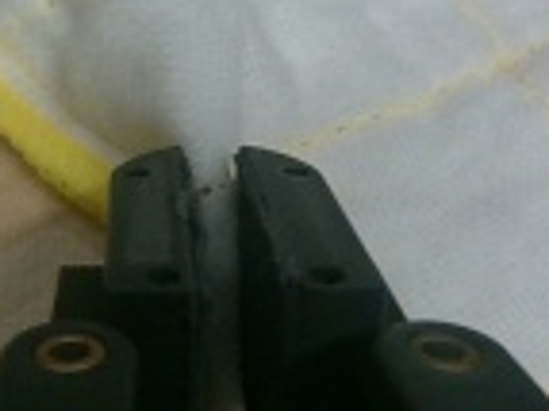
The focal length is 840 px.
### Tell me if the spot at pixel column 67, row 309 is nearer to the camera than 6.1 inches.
yep

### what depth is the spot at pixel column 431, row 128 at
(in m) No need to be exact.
about 0.12 metres

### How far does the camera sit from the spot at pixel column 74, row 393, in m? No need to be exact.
about 0.06 metres

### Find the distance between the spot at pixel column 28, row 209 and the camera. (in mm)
about 112 millimetres

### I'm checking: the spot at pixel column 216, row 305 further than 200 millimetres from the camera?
nope

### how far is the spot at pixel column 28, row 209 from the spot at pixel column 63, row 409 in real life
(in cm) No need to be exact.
about 5 centimetres

